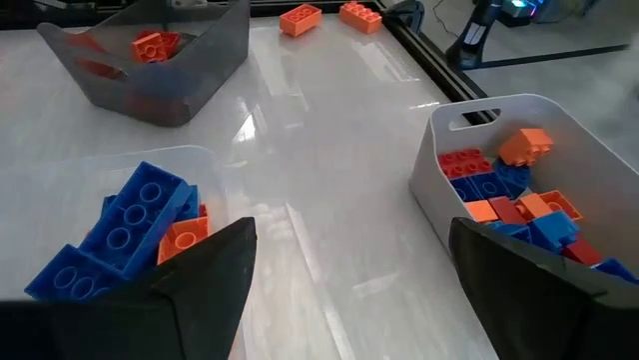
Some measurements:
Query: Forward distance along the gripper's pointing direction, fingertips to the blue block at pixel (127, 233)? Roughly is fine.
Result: approx. 3 inches
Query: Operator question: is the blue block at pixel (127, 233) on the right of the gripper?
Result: no
